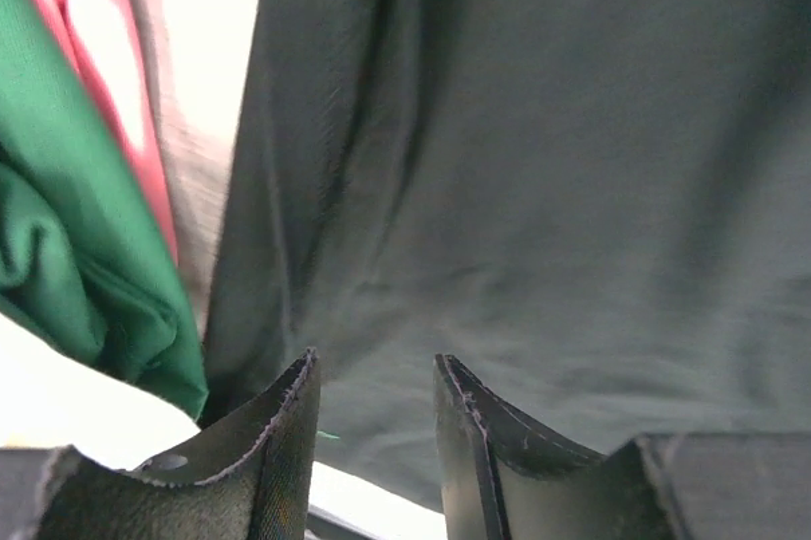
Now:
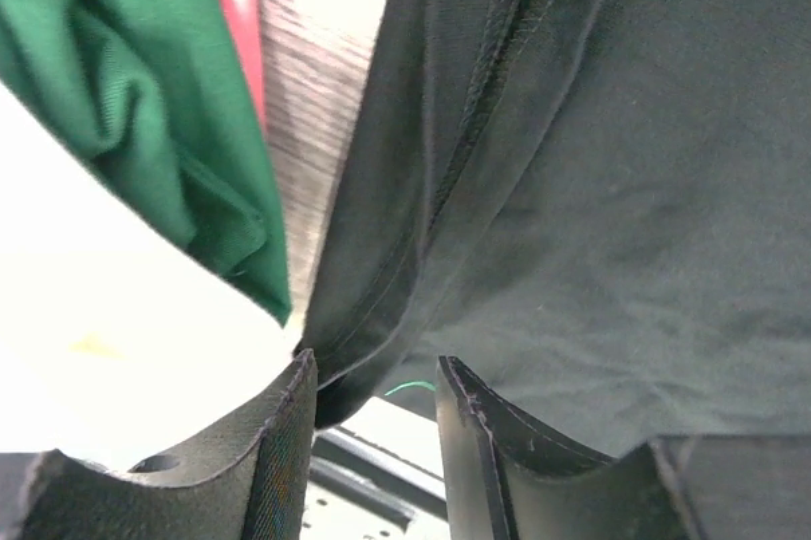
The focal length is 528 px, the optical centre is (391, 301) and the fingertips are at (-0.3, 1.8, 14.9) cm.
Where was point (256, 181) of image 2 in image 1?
[163, 285]
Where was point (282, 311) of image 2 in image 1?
[196, 398]
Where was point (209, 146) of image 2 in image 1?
[116, 259]
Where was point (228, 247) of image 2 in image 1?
[141, 345]
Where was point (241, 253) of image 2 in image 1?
[155, 349]
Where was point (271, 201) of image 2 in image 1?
[178, 300]
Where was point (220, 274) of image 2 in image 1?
[131, 376]
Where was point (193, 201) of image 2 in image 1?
[105, 307]
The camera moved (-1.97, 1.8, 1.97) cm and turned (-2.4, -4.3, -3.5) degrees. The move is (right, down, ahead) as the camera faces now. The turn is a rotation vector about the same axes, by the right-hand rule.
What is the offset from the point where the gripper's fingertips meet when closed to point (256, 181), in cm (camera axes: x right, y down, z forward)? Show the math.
In image 1: (163, 285)
Lens distortion: small
Corrected for the turn = (163, 285) rotated by (2.4, 4.3, 3.5) degrees = (210, 251)
Parallax in y = 251 - 181 = 70 px
Pixels from centre = 251 - 301 = -50 px
Depth = (focal length * move down - pixels from centre * move ahead) / parallax = (528 * 1.8 - (-50) * 1.97) / 70 = (950.4 - (-98.5)) / 70 = 1048.9 / 70 = 15.0 cm
Right of the camera = (x - centre x) * depth / focal length = (256 - 391) * 15.0 / 528 = -3.8 cm
Down from the camera = (y - centre y) * depth / focal length = (181 - 301) * 15.0 / 528 = -3.4 cm
From the fingertips = (right, down, depth) - fingertips = (-3.8, -3.4, 15.0) - (-0.3, 1.8, 14.9) = (-3.5, -5.2, 0.1) cm
Is that point where the fingertips would close? no
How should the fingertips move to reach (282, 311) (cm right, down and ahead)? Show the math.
In image 1: (196, 398)
Lens distortion: small
Corrected for the turn = (196, 398) rotated by (2.4, 4.3, 3.5) degrees = (236, 363)
Parallax in y = 363 - 311 = 52 px
Pixels from centre = 363 - 301 = 62 px
Depth = (focal length * move down - pixels from centre * move ahead) / parallax = (528 * 1.8 - 62 * 1.97) / 52 = (950.4 - 122.14) / 52 = 828.26 / 52 = 15.9 cm
Right of the camera = (x - centre x) * depth / focal length = (282 - 391) * 15.9 / 528 = -3.3 cm
Down from the camera = (y - centre y) * depth / focal length = (311 - 301) * 15.9 / 528 = 0.3 cm
From the fingertips = (right, down, depth) - fingertips = (-3.3, 0.3, 15.9) - (-0.3, 1.8, 14.9) = (-3.0, -1.5, 1.0) cm
Is that point where the fingertips would close? no
